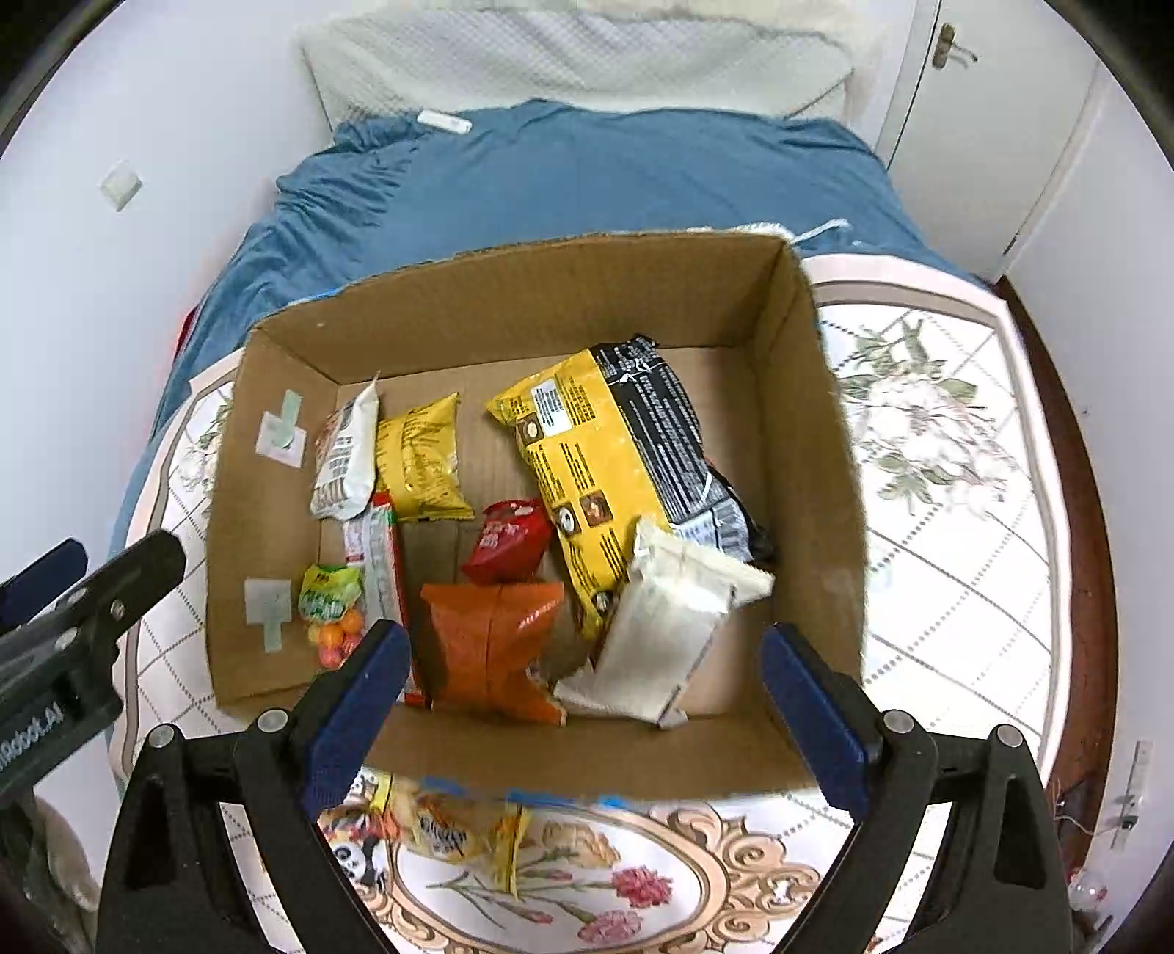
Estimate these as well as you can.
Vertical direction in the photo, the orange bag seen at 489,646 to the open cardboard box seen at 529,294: up.
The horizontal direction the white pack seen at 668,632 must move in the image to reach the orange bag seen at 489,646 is left.
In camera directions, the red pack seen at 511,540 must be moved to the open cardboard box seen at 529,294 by 0.9 cm right, 13.0 cm up and 1.2 cm back.
